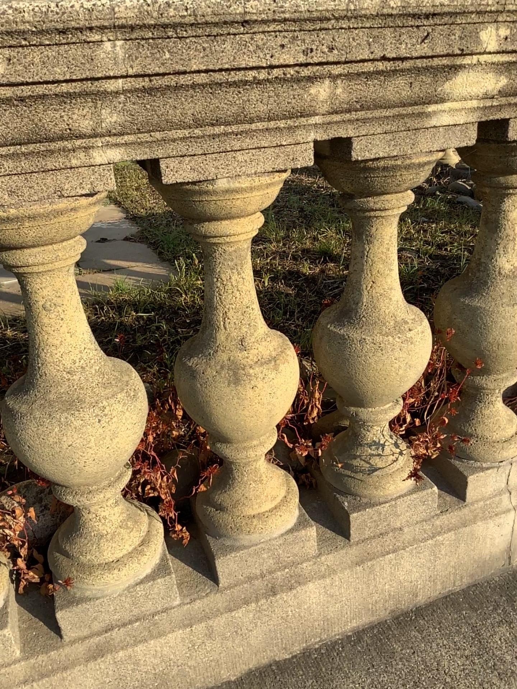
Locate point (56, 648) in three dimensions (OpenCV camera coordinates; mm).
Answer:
(-319, 495, 908)

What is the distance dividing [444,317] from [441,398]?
0.62ft

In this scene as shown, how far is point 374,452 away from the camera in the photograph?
1.06 m

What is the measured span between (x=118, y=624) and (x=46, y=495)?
0.84 feet

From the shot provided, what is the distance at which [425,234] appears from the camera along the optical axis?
7.70 feet

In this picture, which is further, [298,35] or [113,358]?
[113,358]

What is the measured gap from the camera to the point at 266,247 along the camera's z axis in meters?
2.27

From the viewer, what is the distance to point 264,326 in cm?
94

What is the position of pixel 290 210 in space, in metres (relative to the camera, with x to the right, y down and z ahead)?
(0.17, -0.65, 2.92)

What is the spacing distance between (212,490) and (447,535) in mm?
470

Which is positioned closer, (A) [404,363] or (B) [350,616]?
(A) [404,363]

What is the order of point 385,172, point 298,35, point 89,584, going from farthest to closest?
point 89,584
point 385,172
point 298,35

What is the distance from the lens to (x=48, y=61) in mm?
546

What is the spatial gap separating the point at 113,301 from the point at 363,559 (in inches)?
48.0

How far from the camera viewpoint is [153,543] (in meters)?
0.94

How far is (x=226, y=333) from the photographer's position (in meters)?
0.86

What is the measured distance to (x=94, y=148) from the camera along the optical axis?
63 cm

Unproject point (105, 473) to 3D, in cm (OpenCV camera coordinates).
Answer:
(-23, 20, 85)

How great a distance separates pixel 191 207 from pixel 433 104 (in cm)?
34

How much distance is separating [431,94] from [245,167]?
25 centimetres

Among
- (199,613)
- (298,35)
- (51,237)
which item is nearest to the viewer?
(298,35)

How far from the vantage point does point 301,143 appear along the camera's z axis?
72cm

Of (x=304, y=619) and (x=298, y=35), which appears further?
(x=304, y=619)
